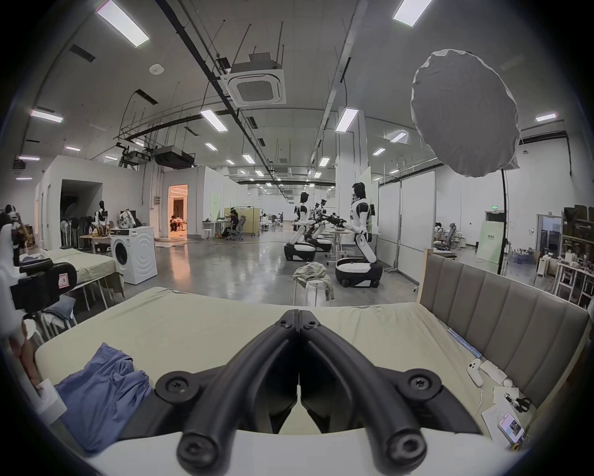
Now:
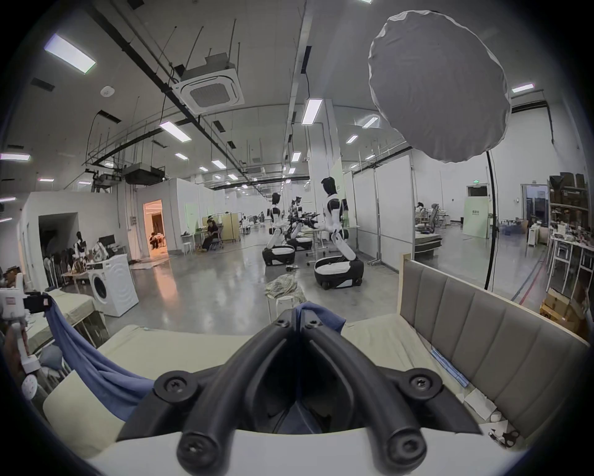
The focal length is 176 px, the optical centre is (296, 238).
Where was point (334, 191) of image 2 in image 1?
[363, 196]
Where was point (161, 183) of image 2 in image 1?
[189, 169]
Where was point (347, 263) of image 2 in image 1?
[368, 264]
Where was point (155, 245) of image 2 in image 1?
[174, 228]
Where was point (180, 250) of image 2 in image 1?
[200, 235]
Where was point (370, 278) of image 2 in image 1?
[386, 283]
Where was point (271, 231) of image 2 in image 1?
[295, 227]
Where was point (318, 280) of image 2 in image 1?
[338, 277]
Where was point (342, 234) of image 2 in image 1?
[366, 237]
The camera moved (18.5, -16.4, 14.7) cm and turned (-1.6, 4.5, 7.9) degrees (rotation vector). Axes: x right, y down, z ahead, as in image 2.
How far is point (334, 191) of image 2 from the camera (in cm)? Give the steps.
Same point in image 1: (363, 196)
Lens distortion: small
With the camera's turn undone = (363, 196) rotated by (1.6, -4.5, -7.9) degrees = (342, 184)
Parallax in x = 342 - 334 = 8 px, too small to triangulate
Depth by eye ~ 238.1 cm
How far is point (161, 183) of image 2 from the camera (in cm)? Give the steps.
Same point in image 1: (189, 169)
Lens distortion: too large to triangulate
Depth by eye ~ 567.1 cm
